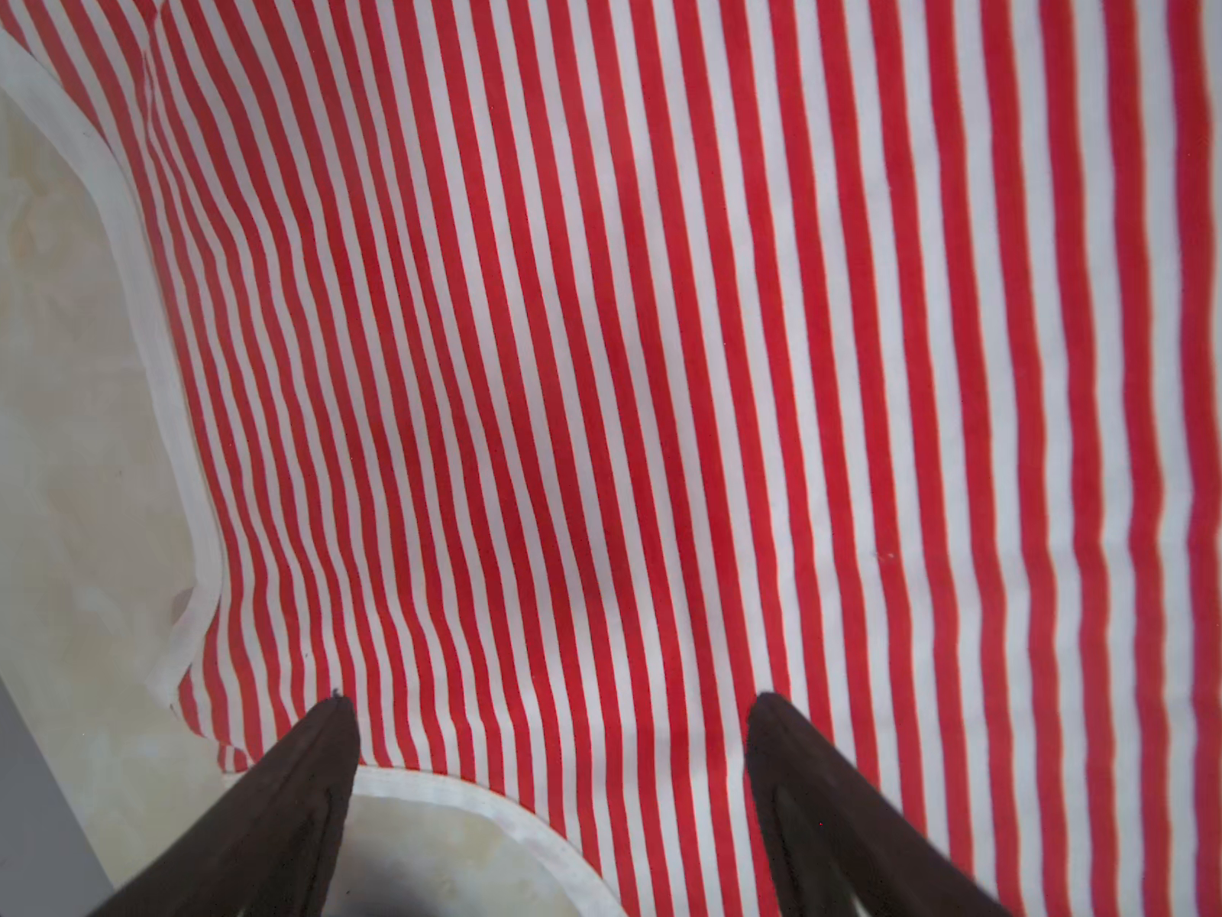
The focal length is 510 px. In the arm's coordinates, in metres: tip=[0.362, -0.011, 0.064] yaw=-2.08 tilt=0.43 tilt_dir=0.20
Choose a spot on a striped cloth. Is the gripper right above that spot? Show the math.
Striped cloth: pixel (722, 345)
Going straight down, the gripper lands at: (592, 611)
Error right in the picture: about 0.032 m
Error up in the picture: about 0.068 m
Picture right, in the arm's axes = (cos(yaw), sin(yaw)) = (cos(-2.08), sin(-2.08)) = (-0.487, -0.873)
Picture up, in the arm's axes = (-sin(yaw), cos(yaw)) = (0.873, -0.487)
Move = error right * picture right + error up * picture up = 0.032 * (-0.487, -0.873) + 0.068 * (0.873, -0.487) = (0.044, -0.061) m
New position = tip + move = (0.362, -0.011) + (0.044, -0.061) = (0.406, -0.072) m
Distance to move = sqrt(0.044^2 + (-0.061)^2) = 0.075 m
Lined up (within 0.02 m)? 0.075 >= 0.02, so no
